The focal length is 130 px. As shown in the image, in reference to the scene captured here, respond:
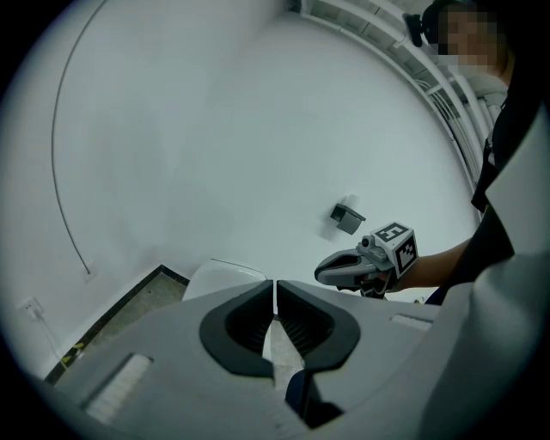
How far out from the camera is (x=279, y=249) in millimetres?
865

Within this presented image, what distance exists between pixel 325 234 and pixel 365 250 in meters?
0.638

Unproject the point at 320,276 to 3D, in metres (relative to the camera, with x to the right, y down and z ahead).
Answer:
(0.084, 0.105, 0.217)

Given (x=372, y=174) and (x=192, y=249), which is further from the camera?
(x=192, y=249)

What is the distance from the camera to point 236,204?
794 millimetres

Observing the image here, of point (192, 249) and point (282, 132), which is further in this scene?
point (192, 249)

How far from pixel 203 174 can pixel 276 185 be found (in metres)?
0.472

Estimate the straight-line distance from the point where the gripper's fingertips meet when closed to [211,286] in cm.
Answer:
57.5

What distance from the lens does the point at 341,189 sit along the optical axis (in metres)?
0.783

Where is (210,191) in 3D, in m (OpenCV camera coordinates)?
(-0.409, -0.176, 0.770)

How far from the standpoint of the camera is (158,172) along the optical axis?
0.608 m

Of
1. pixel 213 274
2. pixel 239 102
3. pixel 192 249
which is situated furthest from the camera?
pixel 192 249

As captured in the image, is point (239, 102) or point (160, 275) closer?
point (239, 102)

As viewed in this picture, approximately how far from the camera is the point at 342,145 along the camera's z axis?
718 millimetres

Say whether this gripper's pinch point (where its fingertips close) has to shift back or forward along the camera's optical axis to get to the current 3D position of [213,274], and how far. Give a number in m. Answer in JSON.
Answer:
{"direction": "forward", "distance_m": 0.419}

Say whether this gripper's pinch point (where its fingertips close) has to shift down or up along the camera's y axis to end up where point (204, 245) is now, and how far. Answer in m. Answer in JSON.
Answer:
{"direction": "down", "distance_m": 0.136}

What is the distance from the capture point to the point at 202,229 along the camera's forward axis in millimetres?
825

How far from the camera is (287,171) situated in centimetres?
75.4

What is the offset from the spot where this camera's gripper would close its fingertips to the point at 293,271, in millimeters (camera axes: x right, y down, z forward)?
(131, 330, 796)

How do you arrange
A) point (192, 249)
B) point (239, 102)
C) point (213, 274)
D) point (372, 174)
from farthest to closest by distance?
point (192, 249) → point (372, 174) → point (239, 102) → point (213, 274)

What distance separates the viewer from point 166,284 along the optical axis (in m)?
0.825

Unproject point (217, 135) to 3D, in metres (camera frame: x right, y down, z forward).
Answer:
(-0.351, -0.520, 0.689)

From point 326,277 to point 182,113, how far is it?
1.046 m

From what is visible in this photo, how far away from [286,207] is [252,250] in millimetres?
371

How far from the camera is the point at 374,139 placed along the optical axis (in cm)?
70.2

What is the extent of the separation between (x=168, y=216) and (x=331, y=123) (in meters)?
1.285

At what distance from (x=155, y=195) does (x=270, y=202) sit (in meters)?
0.763
